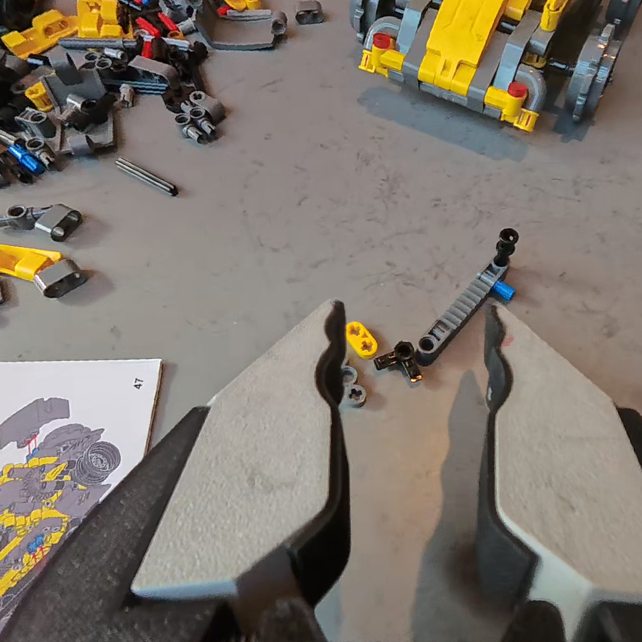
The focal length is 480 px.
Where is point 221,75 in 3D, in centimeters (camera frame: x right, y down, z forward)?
(-4.5, -12.2, 26.6)

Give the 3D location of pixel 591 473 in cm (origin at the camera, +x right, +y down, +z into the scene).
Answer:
(4.5, 2.5, 7.0)

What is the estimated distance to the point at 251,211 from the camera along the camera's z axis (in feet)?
0.725

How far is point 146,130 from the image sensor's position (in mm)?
251

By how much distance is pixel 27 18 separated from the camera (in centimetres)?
29.4

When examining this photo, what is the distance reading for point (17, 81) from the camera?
0.263m

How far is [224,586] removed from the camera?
65 millimetres

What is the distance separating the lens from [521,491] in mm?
69

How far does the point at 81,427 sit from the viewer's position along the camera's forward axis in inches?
7.11

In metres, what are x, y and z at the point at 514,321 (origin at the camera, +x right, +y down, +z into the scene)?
(0.049, 0.000, 0.113)

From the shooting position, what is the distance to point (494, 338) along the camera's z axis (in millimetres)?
112

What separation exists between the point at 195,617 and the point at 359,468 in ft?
0.340

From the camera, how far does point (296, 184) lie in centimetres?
22.6
